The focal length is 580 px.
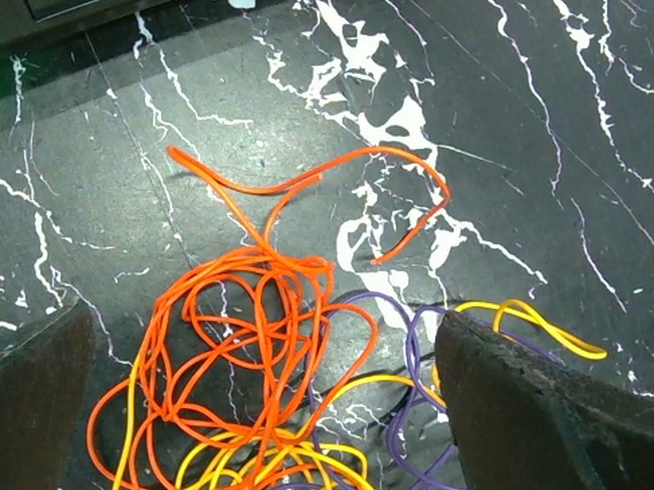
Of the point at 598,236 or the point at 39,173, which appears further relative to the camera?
the point at 598,236

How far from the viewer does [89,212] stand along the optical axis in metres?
0.208

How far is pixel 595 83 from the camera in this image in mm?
261

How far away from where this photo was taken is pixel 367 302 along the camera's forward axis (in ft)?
0.763

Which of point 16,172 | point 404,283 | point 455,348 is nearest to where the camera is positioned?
point 455,348

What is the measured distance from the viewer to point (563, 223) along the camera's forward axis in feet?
0.835

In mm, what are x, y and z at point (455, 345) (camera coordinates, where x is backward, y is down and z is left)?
(-136, 23, -29)

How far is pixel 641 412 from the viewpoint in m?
0.086

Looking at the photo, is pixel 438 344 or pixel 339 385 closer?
pixel 438 344

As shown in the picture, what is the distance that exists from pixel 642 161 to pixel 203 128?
0.620ft

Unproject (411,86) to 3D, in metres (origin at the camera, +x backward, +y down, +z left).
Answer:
(-0.241, -0.064, -0.034)

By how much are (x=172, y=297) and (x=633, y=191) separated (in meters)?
0.200

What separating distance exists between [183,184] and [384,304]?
3.61 inches

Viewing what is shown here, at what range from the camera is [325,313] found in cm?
22.8

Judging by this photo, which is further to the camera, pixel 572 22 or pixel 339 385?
pixel 572 22

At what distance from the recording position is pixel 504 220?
0.248 meters

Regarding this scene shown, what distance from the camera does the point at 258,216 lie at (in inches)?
8.80

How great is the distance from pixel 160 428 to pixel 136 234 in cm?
7.3

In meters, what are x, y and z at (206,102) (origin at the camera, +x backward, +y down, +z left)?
(-0.220, -0.055, 0.047)

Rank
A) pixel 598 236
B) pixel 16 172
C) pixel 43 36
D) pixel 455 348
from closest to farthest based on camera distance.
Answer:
pixel 455 348, pixel 43 36, pixel 16 172, pixel 598 236

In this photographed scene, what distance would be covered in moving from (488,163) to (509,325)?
0.221ft

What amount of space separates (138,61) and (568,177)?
7.18 inches

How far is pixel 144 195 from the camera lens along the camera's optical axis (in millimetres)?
213
